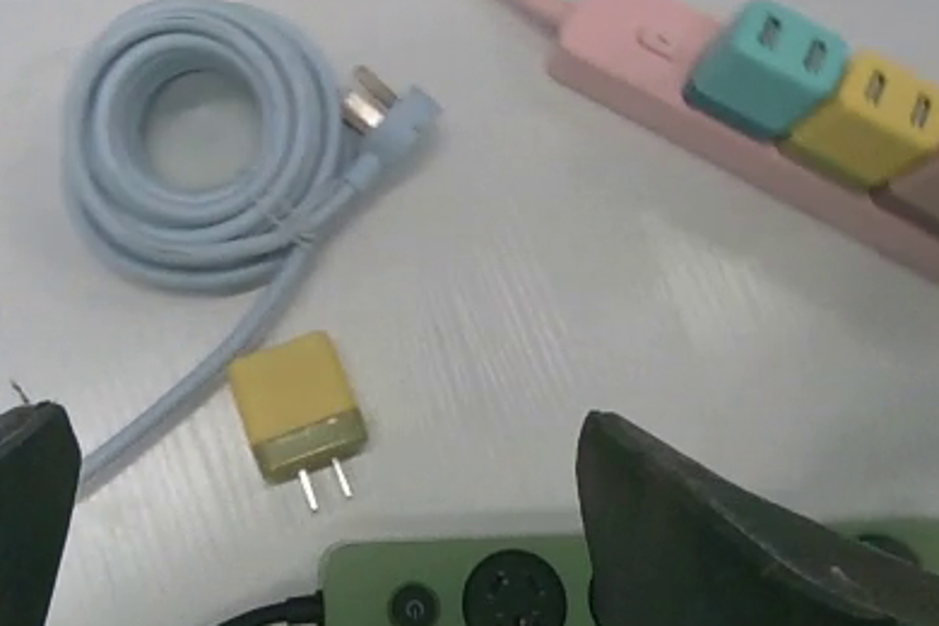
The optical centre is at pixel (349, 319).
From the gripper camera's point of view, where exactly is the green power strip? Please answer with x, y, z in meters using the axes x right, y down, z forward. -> 0.022, 0.098, 0.323
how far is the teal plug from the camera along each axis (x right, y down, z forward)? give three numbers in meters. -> 0.148, -0.089, 0.331
